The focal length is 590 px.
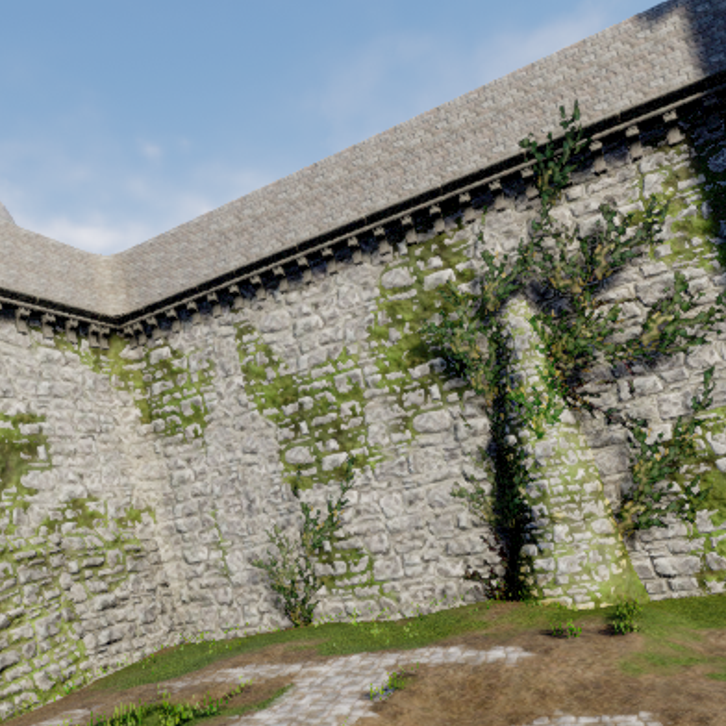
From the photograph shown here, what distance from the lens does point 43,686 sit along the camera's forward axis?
1609cm

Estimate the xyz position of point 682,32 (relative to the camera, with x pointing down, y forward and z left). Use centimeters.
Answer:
(-890, 1760, -880)

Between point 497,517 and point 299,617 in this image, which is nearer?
point 497,517

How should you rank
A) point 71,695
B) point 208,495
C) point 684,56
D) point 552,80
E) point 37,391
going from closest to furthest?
point 71,695 < point 684,56 < point 552,80 < point 37,391 < point 208,495

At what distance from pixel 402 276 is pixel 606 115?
24.4 feet

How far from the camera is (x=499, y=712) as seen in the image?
10.8 m

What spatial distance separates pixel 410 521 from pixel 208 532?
8.26 metres

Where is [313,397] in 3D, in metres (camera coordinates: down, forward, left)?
(1.33, 21.24, 1.74)

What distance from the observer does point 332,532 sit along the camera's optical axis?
20.2 m

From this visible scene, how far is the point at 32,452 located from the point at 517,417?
15.9 metres

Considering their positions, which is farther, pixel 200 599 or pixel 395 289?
pixel 200 599

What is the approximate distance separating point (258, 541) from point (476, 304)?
11.5 metres

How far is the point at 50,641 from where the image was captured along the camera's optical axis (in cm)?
1715

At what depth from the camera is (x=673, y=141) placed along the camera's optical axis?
17.5m

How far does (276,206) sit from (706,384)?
15.2 meters

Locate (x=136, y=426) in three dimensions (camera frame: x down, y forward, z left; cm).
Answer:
(271, 2404, 916)

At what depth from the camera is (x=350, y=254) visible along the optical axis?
21.4m

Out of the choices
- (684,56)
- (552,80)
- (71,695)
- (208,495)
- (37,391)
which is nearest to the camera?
(71,695)

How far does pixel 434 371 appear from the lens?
19.6 m

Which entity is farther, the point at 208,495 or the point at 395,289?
the point at 208,495

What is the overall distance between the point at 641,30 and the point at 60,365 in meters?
21.5

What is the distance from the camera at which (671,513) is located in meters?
16.2

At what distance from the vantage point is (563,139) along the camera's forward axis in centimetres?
1849
